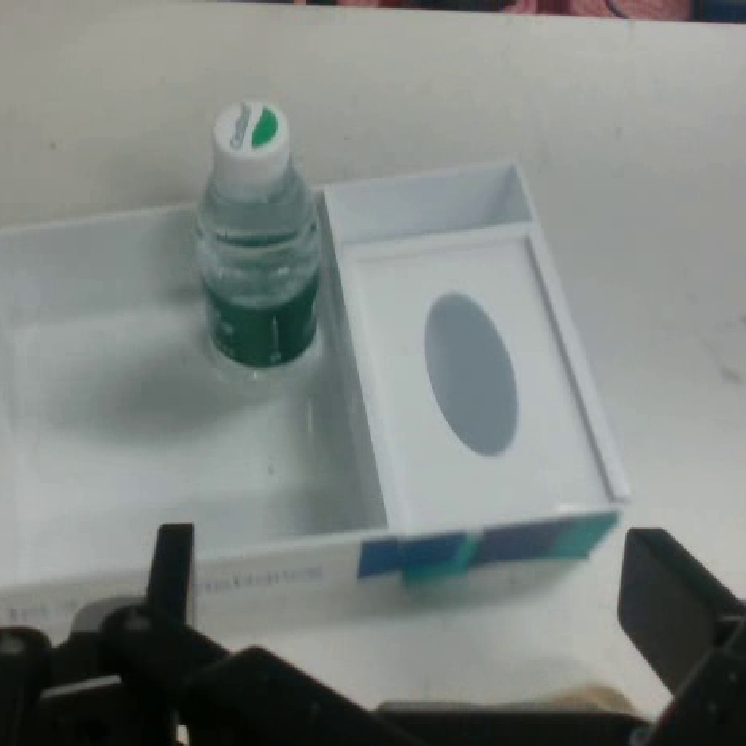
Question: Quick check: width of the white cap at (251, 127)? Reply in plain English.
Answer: The white cap at (251, 127) has a width of 0.030m.

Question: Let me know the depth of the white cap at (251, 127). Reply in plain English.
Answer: The z-distance from the camera to the white cap at (251, 127) is 0.396m.

